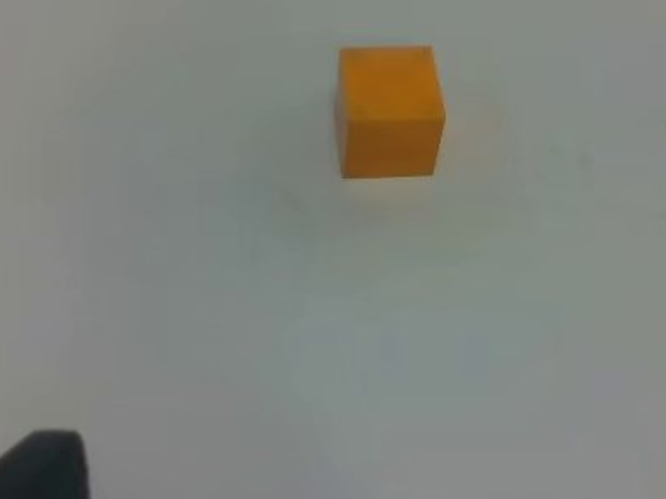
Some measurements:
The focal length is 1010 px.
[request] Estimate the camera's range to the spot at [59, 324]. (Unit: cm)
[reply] 37.5
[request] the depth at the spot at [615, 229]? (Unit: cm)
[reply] 41.1
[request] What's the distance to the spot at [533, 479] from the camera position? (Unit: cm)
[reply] 35.1
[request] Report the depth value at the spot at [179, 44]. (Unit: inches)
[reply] 17.9
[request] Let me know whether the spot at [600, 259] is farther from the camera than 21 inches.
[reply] No
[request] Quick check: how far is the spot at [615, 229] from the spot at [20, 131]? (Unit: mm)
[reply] 247
